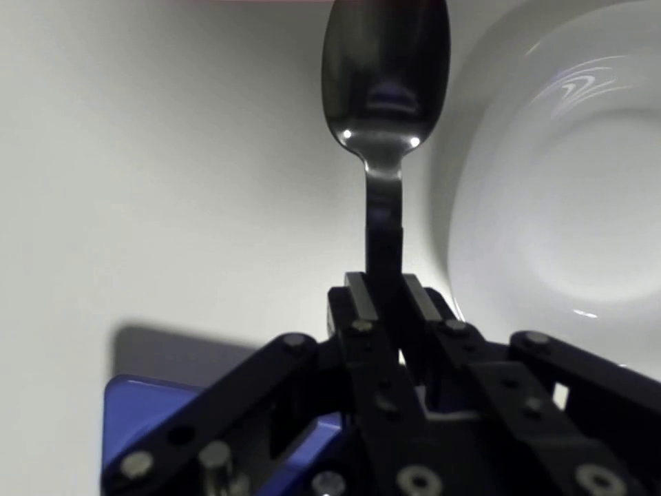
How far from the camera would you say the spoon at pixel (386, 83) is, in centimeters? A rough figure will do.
15cm
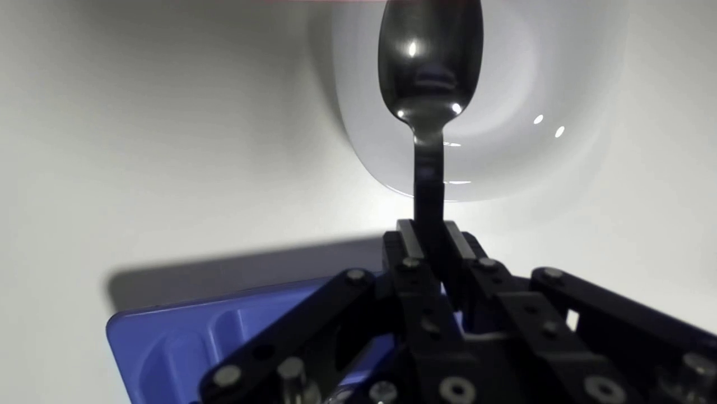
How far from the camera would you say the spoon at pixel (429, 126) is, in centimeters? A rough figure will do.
16cm
